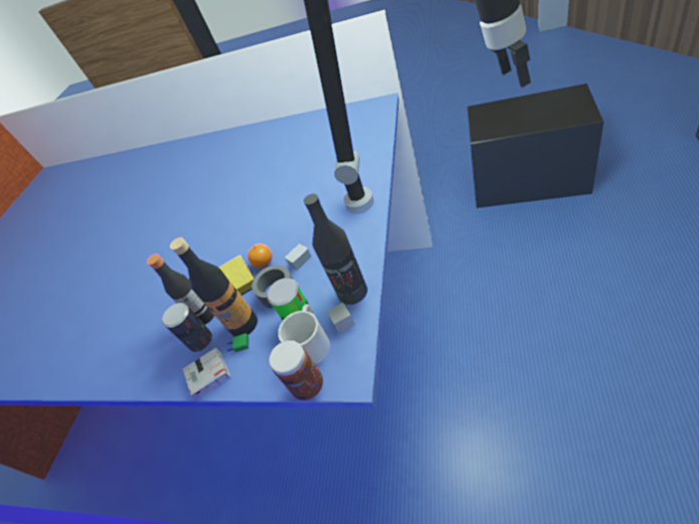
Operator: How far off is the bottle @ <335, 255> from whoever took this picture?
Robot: 0.912 m
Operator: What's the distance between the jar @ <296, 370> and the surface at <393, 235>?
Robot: 1.423 m
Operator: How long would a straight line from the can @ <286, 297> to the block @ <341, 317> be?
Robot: 0.127 m
